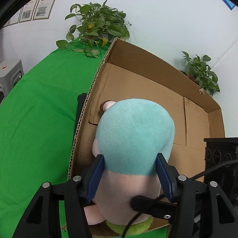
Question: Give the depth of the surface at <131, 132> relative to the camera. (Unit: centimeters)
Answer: 10.8

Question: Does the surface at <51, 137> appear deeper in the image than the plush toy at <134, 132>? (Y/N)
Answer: Y

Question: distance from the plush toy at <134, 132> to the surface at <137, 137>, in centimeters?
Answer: 0.6

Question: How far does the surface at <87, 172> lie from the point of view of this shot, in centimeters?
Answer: 8.5

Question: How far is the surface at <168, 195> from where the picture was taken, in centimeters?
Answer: 6.2

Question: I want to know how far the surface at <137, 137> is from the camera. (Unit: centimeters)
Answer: 10.7

